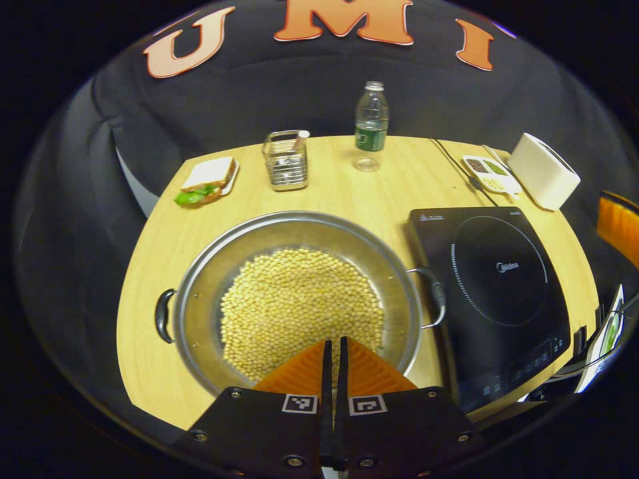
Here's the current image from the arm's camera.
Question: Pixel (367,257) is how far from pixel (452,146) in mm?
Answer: ~536 mm

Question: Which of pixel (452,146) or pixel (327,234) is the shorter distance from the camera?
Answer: Pixel (327,234)

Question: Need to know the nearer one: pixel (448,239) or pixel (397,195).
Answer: Pixel (448,239)

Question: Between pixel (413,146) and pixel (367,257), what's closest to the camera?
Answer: Pixel (367,257)

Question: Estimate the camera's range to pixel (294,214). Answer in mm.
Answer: ~251 mm

